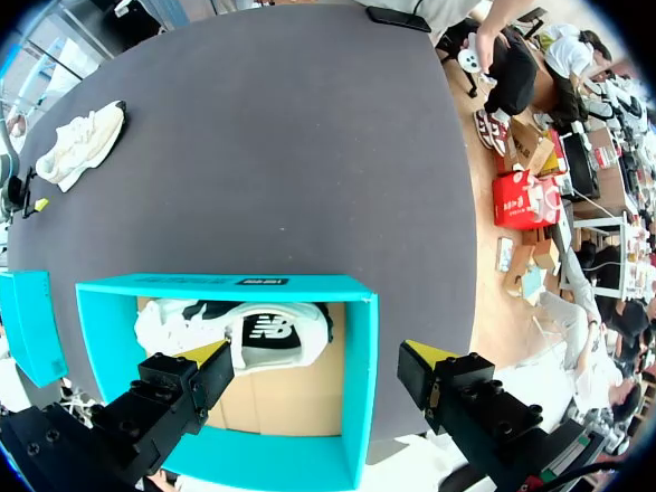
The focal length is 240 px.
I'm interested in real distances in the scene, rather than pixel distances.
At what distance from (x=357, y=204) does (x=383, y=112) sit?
17.5 cm

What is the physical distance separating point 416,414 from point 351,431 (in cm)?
17.5

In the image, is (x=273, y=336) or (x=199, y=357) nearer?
(x=199, y=357)

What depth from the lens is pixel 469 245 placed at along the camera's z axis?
0.357 metres

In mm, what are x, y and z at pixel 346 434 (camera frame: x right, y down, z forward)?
(33, 291, 280)

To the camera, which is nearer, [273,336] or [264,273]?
[273,336]

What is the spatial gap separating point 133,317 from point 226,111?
1.270 feet

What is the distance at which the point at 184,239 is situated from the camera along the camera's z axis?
0.319m

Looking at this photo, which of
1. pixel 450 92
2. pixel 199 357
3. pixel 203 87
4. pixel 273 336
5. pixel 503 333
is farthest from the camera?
pixel 503 333

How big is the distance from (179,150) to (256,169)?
152 mm

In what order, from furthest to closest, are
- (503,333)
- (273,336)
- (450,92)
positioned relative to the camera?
(503,333) > (450,92) > (273,336)

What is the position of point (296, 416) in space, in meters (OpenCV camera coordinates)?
(-0.049, 0.284, 0.318)

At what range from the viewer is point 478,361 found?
0.225ft

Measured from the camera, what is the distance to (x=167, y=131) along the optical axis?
318 mm

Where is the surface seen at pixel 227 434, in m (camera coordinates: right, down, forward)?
(-0.177, 0.337, 0.294)

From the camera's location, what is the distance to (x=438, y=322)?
1.145ft

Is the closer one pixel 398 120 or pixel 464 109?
pixel 398 120

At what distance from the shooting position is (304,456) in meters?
0.264

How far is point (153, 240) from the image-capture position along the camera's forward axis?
0.313 m

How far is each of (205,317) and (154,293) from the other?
71mm

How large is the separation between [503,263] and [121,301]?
1.662m

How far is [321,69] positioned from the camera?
1.124 ft

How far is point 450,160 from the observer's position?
357 millimetres
